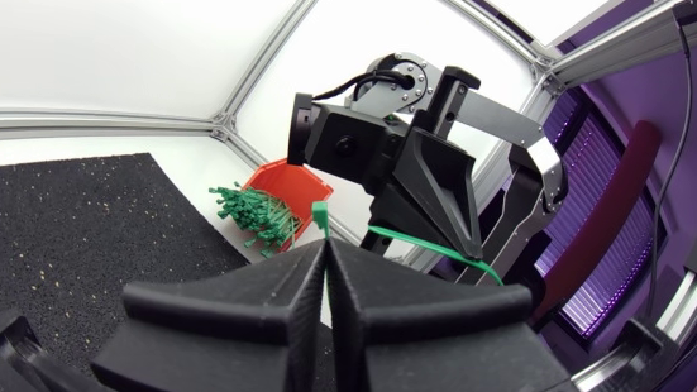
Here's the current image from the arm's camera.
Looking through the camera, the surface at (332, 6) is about 0.72 m away.
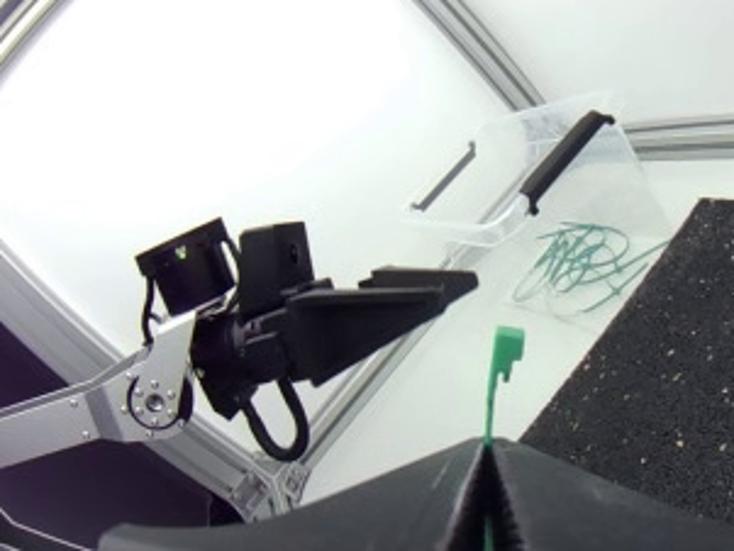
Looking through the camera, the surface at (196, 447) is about 0.76 m away.
